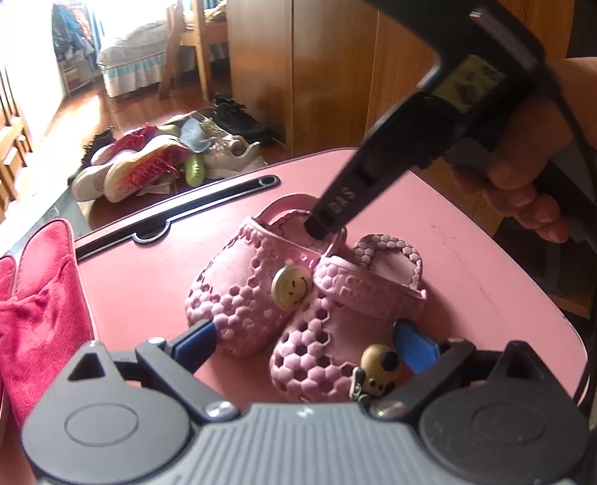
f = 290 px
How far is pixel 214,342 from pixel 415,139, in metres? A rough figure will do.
0.13 metres
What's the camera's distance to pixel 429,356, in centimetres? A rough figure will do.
10 centimetres
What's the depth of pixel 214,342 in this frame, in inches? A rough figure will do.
5 inches
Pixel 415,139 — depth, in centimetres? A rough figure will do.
9 centimetres
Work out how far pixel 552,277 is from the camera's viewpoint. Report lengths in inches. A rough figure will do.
10 inches
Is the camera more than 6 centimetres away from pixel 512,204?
yes
